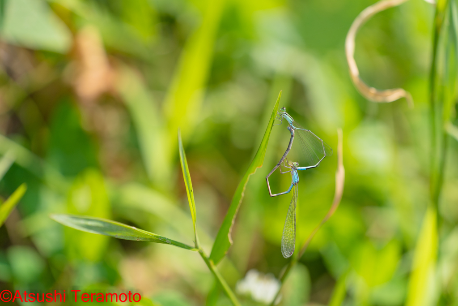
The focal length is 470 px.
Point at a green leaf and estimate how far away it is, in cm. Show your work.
Position in the image: (239, 195)
Edges: (214, 261), (281, 92)
Apparent size = sqrt((281 - 214)^2 + (261 - 92)^2) = 182 px
Actual size: about 4.3 cm
Distance from the camera = focal length * actual size / apparent size = 470 * 4.3 / 182 = 11.1 cm
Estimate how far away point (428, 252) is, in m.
0.150
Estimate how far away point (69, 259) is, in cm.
15.8
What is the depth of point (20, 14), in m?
0.161
